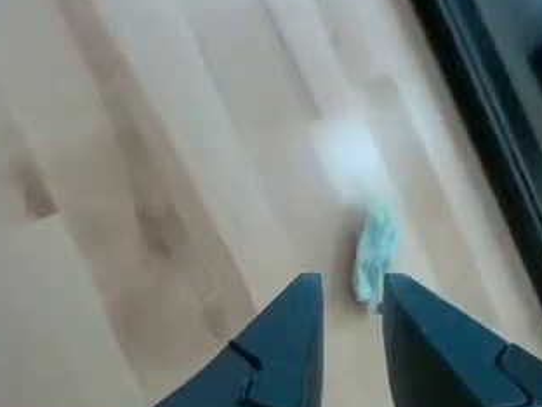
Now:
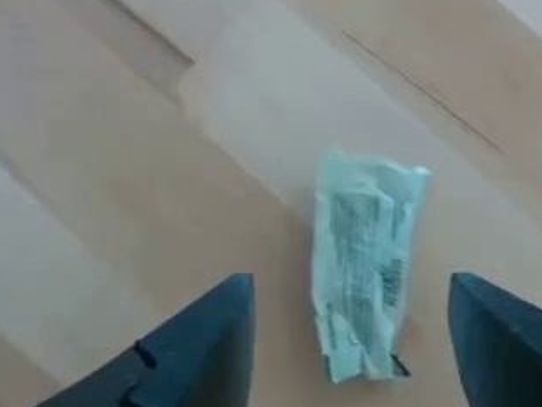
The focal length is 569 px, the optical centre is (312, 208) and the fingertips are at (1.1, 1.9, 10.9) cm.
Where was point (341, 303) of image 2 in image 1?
[365, 266]
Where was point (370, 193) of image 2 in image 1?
[381, 220]
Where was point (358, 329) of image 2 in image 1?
[370, 277]
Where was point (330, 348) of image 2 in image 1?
[357, 287]
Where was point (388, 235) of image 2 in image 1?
[387, 244]
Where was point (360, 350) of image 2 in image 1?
[370, 289]
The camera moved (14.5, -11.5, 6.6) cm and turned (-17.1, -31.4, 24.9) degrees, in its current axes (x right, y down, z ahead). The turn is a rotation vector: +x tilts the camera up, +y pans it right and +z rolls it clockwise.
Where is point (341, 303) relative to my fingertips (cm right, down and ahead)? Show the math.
Match in image 1: (365, 266)
Lens distortion: small
With the camera's turn undone = (365, 266) rotated by (17.1, 31.4, -24.9) degrees = (717, -30)
Parallax in x = 717 - 341 = 376 px
Pixels from centre = 717 - 312 = 405 px
Depth = (focal length · move right - pixels from centre · move ahead) / parallax = (569 · 14.5 - 405 · 6.6) / 376 = (8250.5 - 2673) / 376 = 5577.5 / 376 = 14.8 cm
Right of the camera = (x - centre x) · depth / focal length = (341 - 312) · 14.8 / 569 = 0.8 cm
Down from the camera = (y - centre y) · depth / focal length = (303 - 208) · 14.8 / 569 = 2.5 cm
From the fingertips = (right, down, depth) - fingertips = (0.8, 2.5, 14.8) - (1.1, 1.9, 10.9) = (-0.3, 0.6, 3.9) cm
Would the fingertips close on that exact spot? no
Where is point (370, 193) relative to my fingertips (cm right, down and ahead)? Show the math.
Match in image 1: (381, 220)
Lens distortion: small
With the camera's turn undone = (381, 220) rotated by (17.1, 31.4, -24.9) degrees = (720, -98)
Parallax in x = 720 - 370 = 350 px
Pixels from centre = 720 - 312 = 408 px
Depth = (focal length · move right - pixels from centre · move ahead) / parallax = (569 · 14.5 - 408 · 6.6) / 350 = (8250.5 - 2692.8) / 350 = 5557.7 / 350 = 15.9 cm
Right of the camera = (x - centre x) · depth / focal length = (370 - 312) · 15.9 / 569 = 1.6 cm
Down from the camera = (y - centre y) · depth / focal length = (193 - 208) · 15.9 / 569 = -0.4 cm
From the fingertips = (right, down, depth) - fingertips = (1.6, -0.4, 15.9) - (1.1, 1.9, 10.9) = (0.5, -2.3, 5.0) cm
Would the fingertips close on that exact spot? no
